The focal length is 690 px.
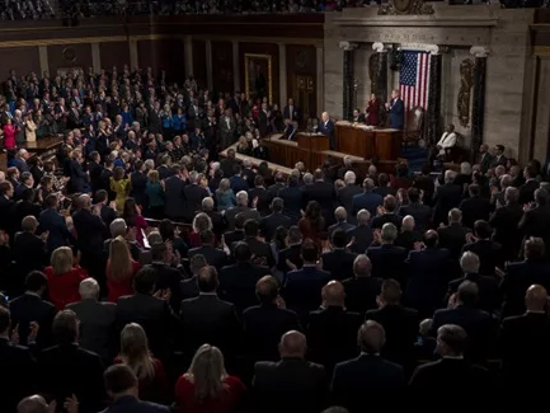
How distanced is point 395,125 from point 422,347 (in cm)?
1276

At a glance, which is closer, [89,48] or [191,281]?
[191,281]

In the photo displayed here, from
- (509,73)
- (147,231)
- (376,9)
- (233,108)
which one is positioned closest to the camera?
(147,231)

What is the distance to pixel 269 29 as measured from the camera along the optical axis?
23600 millimetres

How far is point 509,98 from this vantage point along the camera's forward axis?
16.1 meters

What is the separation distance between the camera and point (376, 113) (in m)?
19.1

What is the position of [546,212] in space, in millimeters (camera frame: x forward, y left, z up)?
(9045, -3460, -81)

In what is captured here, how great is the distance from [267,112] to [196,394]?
58.5 feet

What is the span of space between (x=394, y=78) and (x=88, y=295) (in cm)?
1576

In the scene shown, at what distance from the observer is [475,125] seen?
16973 millimetres

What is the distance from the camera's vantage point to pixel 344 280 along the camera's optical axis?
6.88 metres

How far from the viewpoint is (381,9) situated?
18.9m

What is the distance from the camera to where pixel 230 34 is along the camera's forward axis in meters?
25.7

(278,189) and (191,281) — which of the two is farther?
(278,189)

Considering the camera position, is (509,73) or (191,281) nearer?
(191,281)

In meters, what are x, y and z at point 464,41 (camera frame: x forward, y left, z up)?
(16.91, -4.53, 3.96)

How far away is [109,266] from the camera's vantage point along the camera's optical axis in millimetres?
6731

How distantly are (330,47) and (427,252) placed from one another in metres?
15.2

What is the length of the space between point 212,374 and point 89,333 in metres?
1.86

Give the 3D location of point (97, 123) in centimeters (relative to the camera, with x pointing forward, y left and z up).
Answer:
(2060, 534, 248)

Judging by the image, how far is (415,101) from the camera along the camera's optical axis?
63.1 feet

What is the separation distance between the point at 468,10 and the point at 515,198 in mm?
8305

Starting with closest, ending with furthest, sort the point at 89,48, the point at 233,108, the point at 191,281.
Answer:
the point at 191,281
the point at 233,108
the point at 89,48
